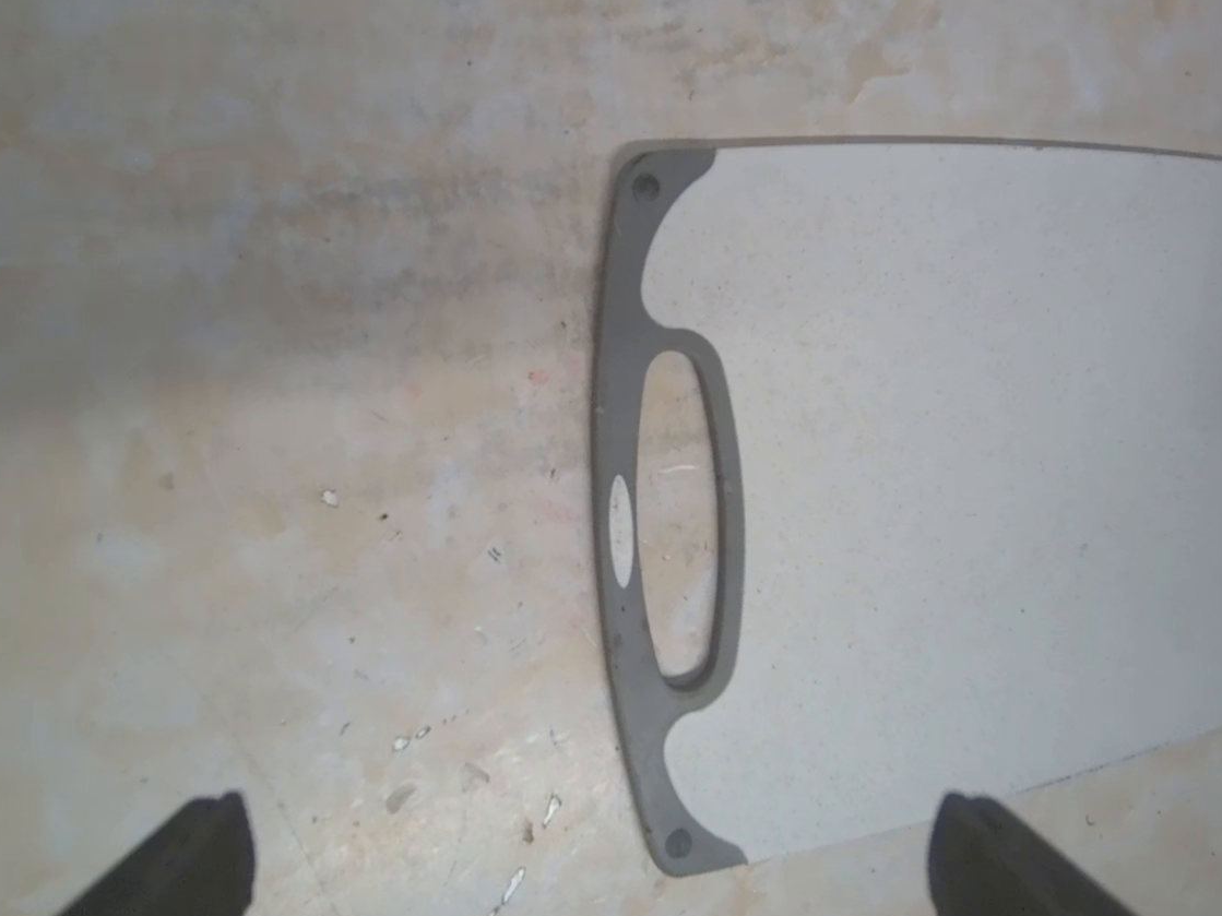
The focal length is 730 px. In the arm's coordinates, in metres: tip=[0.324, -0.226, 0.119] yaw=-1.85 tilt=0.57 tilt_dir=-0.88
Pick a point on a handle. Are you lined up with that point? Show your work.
Handle: at (656, 699)
Going straight down, the gripper lands at: (431, 596)
Offset right in the picture ~ 0.065 m
Offset up in the picture ~ -0.033 m
Picture right, in the arm's axes = (cos(yaw), sin(yaw)) = (cos(-1.85), sin(-1.85)) = (-0.276, -0.961)
Picture up, in the arm's axes = (-sin(yaw), cos(yaw)) = (0.961, -0.276)
Move = offset right * picture right + offset up * picture up = 0.065 * (-0.276, -0.961) + (-0.033) * (0.961, -0.276) = (-0.050, -0.053) m
Target = tip + move = (0.324, -0.226) + (-0.050, -0.053) = (0.274, -0.279) m
Length of the move = sqrt((-0.050)**2 + (-0.053)**2) = 0.073 m
Lined up (within 0.02 m)? 0.073 >= 0.02, so no
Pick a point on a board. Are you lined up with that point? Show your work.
Board: at (1028, 353)
Going straight down, the gripper lands at: (431, 596)
Offset right in the picture ~ 0.203 m
Offset up in the picture ~ 0.060 m
Picture right, in the arm's axes = (cos(yaw), sin(yaw)) = (cos(-1.85), sin(-1.85)) = (-0.276, -0.961)
Picture up, in the arm's axes = (-sin(yaw), cos(yaw)) = (0.961, -0.276)
Move = offset right * picture right + offset up * picture up = 0.203 * (-0.276, -0.961) + 0.060 * (0.961, -0.276) = (0.002, -0.212) m
Target = tip + move = (0.324, -0.226) + (0.002, -0.212) = (0.326, -0.438) m
Length of the move = sqrt(0.002**2 + (-0.212)**2) = 0.212 m
Lined up (within 0.02 m)? 0.212 >= 0.02, so no
